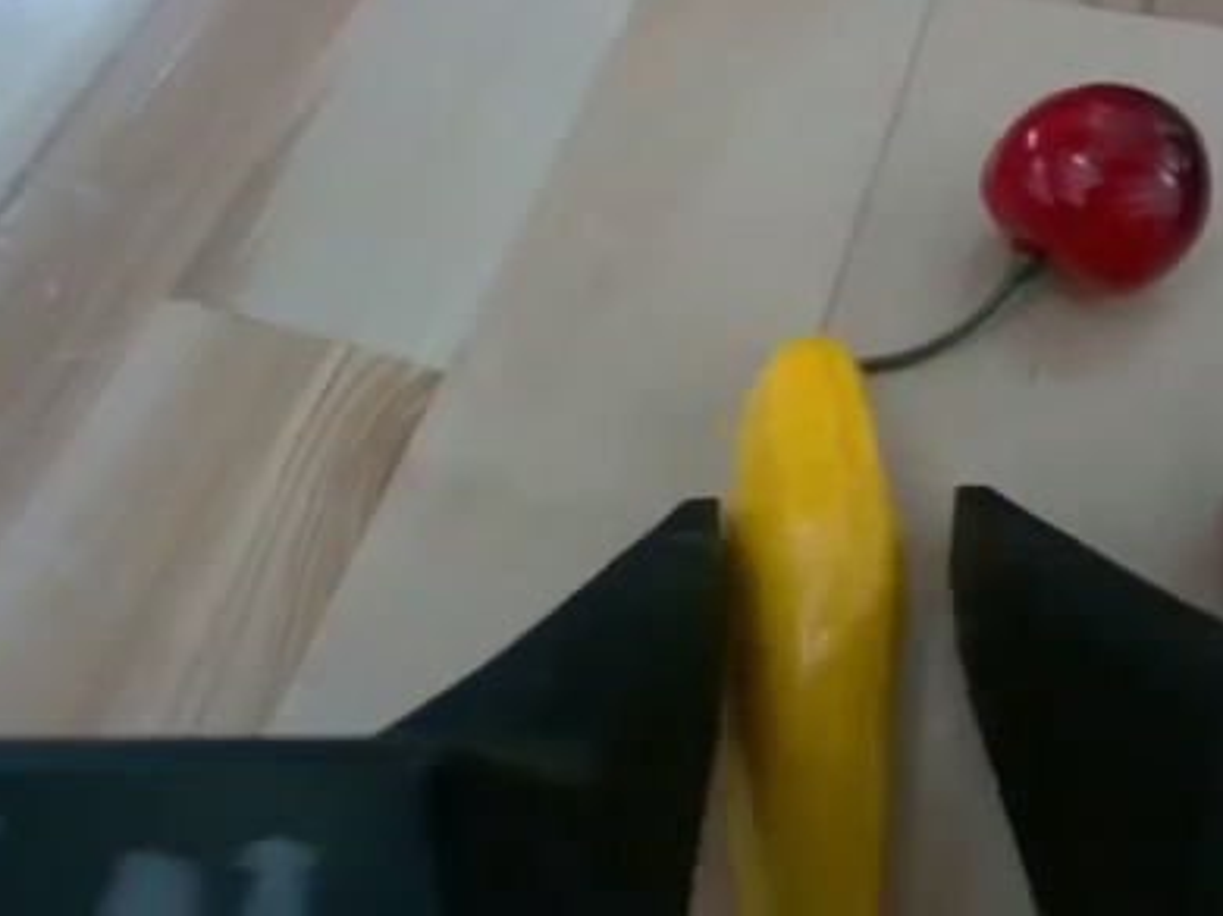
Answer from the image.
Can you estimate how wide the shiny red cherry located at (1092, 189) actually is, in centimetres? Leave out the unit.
2.4

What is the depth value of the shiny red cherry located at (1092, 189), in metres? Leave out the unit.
0.112

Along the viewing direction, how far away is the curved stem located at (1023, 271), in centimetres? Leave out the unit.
12.3

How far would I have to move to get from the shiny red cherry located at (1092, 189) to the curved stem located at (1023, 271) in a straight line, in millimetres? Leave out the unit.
14

